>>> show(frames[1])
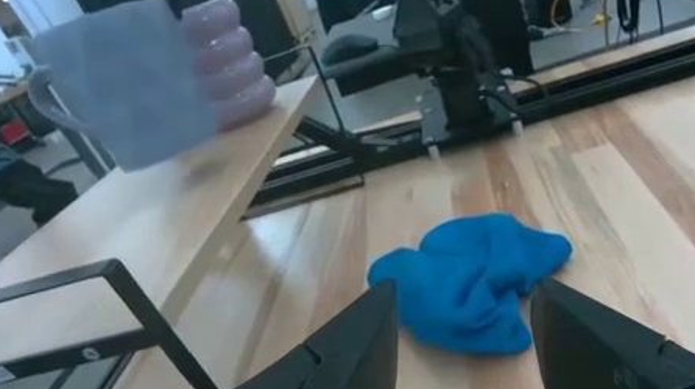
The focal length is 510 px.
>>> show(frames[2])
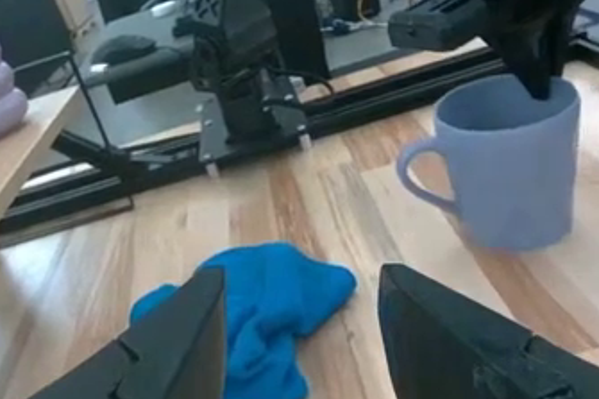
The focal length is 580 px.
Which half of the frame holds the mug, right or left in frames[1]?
left

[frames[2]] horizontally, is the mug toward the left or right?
right

